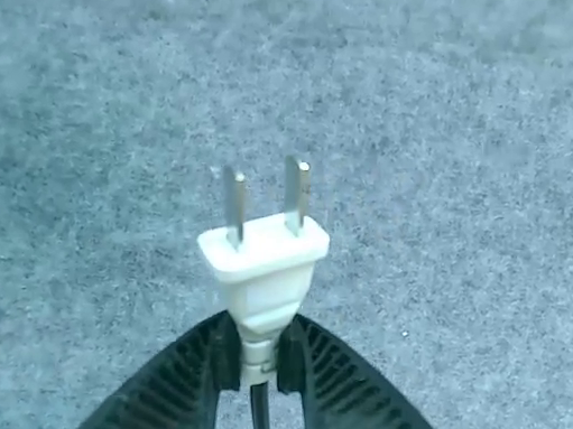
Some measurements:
Depth order question: does pixel (156,323) come after the white two-prong plug at (262,251) going away from the camera? Yes.
What distance separates pixel (116,319) from the camera in mm? A rough figure will do. 195
How much extra depth does pixel (304,121) have over pixel (391,406) in mm? A rough figure will do. 113
Please report the distance between the lens and pixel (252,316). (Unit: mm) A rough figure will do. 112
distance from camera to pixel (10,281) in mm? A rough figure will do. 190
Report the point-to-point distance between pixel (156,323) and the white two-prong plug at (262,251). (Unit: mm) A rough figure will do. 110
Distance of pixel (490,391) from the lens in mm? A rough figure will do. 216
